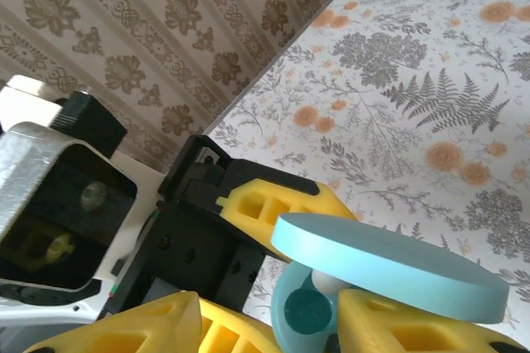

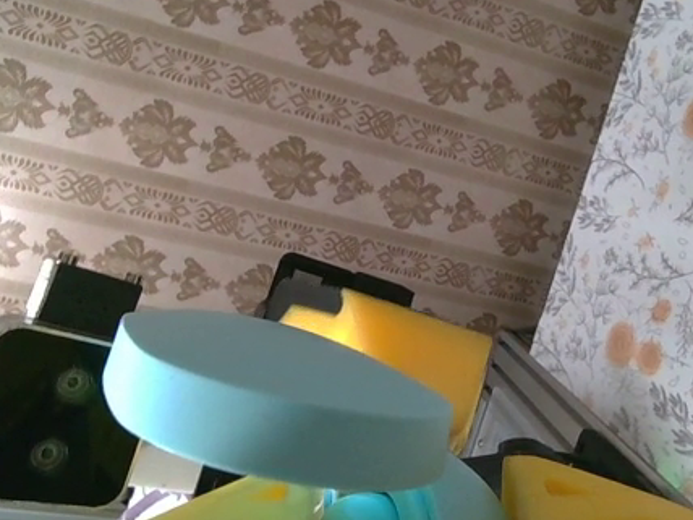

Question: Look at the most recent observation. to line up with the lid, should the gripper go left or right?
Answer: left

